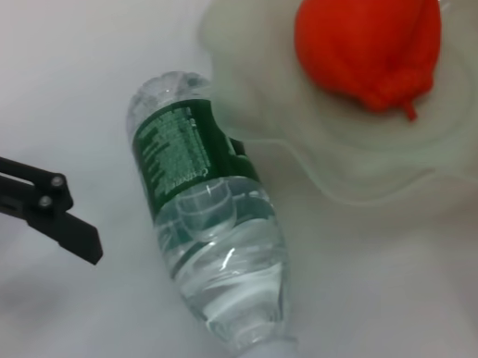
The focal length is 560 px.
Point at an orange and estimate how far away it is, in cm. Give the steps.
Position in the image: (367, 43)
Opposite edges: (298, 59), (437, 59)
Apparent size = 437 − 298 = 139 px
Real size ≈ 7.5 cm
Depth = focal length × real size / apparent size = 560 × 7.5 / 139 = 30.2 cm
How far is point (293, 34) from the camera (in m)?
0.336
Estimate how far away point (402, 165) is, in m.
0.302
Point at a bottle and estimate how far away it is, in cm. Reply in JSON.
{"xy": [215, 247], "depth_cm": 24.0}
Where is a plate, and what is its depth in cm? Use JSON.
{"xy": [354, 165], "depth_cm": 30.6}
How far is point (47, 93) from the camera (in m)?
0.389
